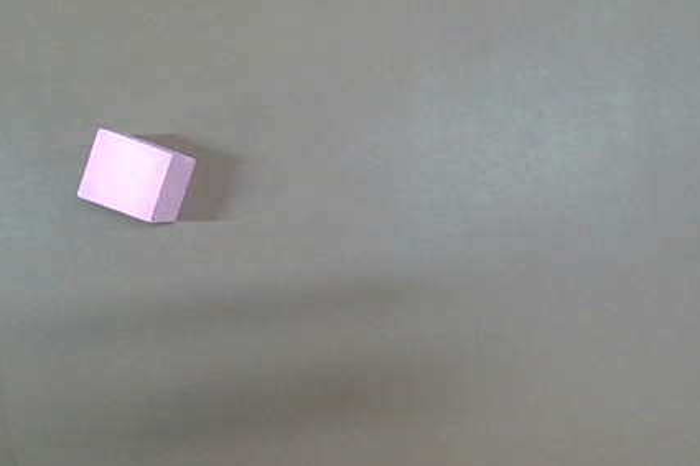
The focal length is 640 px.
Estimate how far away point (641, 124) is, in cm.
56.7
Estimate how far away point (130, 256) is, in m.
0.58
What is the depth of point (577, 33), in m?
0.56
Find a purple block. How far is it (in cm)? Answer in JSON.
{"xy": [132, 177], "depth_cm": 51.0}
